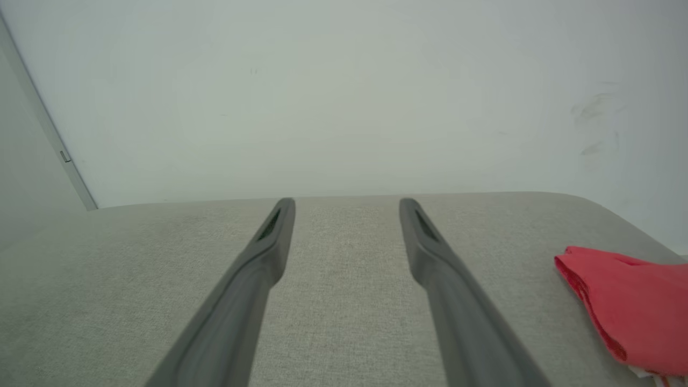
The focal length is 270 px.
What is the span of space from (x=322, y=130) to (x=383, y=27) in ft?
0.81

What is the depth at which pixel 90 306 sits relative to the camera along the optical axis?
29.0cm

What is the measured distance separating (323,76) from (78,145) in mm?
780

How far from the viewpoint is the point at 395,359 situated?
8.33 inches

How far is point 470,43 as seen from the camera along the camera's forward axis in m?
0.51

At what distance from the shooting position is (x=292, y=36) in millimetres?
556

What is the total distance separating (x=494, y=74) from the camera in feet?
1.74

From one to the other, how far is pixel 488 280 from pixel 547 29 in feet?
1.67

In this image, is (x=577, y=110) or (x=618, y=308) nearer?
(x=618, y=308)

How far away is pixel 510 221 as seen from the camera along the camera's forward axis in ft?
1.22

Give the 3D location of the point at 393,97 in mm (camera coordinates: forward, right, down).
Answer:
(575, 112, -205)

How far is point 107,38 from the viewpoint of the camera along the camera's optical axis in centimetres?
61.2

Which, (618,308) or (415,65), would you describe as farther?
(415,65)

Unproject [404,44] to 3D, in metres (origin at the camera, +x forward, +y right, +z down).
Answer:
(0.530, 0.127, -0.297)

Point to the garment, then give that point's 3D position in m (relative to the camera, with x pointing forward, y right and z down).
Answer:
(629, 306), at (0.200, 0.234, 0.095)

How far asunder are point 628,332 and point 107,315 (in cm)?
47.9

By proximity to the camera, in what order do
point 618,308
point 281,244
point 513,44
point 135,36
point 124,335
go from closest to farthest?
point 281,244 → point 618,308 → point 124,335 → point 513,44 → point 135,36

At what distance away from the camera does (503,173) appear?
0.61 meters
